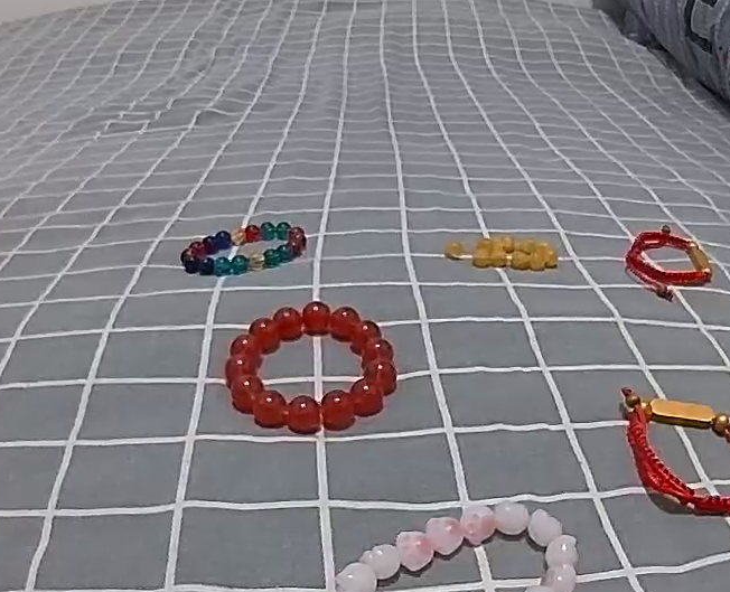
depth at pixel (150, 331)	31.5 cm
front-most of pixel (470, 441), pixel (104, 291)	pixel (470, 441)
depth at pixel (255, 293)	34.8 cm
pixel (127, 581) depth	19.3 cm
